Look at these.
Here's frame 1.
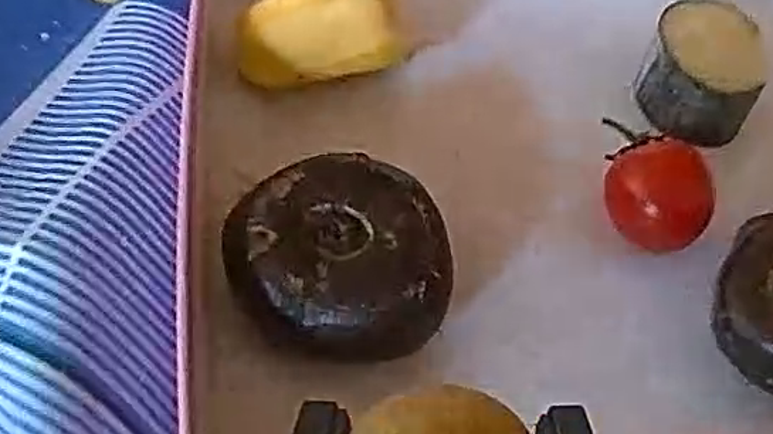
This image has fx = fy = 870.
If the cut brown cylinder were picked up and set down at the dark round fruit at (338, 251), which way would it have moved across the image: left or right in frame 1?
left
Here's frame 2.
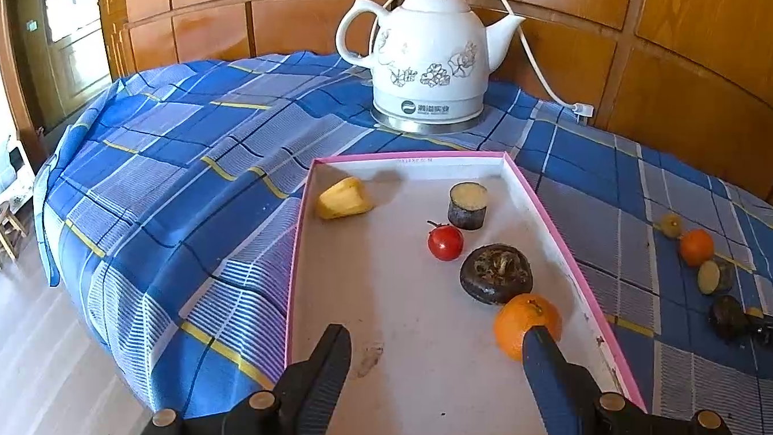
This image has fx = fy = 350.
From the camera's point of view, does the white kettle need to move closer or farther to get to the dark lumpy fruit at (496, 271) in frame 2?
closer
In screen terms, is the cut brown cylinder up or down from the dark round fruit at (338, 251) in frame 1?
up
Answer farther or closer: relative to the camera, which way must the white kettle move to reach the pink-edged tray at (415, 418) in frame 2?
closer
